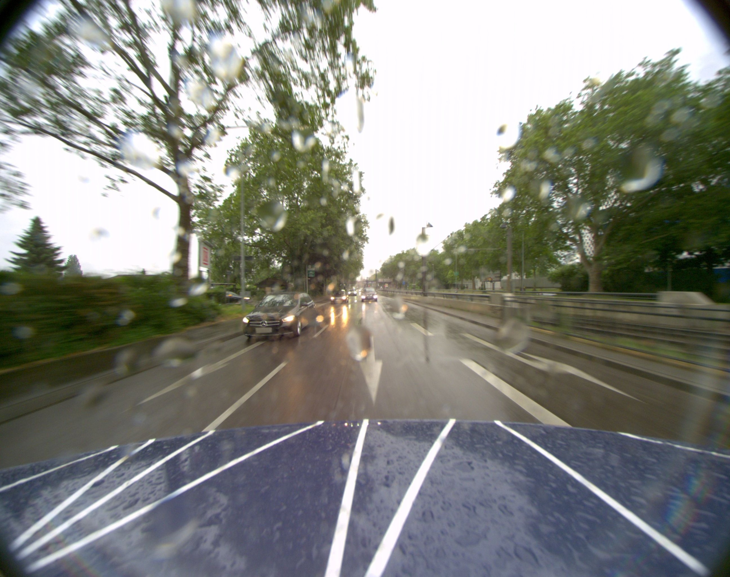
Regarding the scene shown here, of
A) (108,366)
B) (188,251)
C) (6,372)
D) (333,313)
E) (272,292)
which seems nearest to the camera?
(6,372)

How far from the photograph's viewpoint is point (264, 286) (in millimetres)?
37628

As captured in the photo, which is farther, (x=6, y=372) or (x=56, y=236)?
(x=56, y=236)

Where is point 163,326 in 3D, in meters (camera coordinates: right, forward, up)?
(-6.97, 8.80, -1.21)

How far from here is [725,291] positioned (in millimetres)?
26313

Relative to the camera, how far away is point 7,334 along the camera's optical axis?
16.8ft

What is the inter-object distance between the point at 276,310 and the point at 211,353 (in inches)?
93.1

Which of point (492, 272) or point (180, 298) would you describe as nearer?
point (180, 298)

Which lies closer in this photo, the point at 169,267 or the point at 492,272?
the point at 169,267

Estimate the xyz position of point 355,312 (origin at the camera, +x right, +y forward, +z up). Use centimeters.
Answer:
(-76, 1761, -148)

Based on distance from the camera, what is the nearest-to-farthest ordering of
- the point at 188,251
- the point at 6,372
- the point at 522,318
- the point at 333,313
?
the point at 6,372, the point at 522,318, the point at 188,251, the point at 333,313

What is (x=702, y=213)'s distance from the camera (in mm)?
21070

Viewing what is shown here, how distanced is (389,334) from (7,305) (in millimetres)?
9883

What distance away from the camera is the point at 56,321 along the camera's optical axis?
6.31 metres

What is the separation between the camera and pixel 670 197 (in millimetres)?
28283

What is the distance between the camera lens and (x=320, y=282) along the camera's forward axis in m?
46.4

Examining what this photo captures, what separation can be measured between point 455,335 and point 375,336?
269cm

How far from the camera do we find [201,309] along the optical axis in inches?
446

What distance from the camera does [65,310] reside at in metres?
6.60

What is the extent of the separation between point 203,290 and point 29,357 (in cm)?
2064

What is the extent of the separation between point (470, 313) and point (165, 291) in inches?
525

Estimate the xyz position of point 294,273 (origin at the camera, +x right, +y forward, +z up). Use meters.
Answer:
(-11.52, 40.79, 2.88)

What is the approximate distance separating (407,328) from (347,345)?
11.3 ft
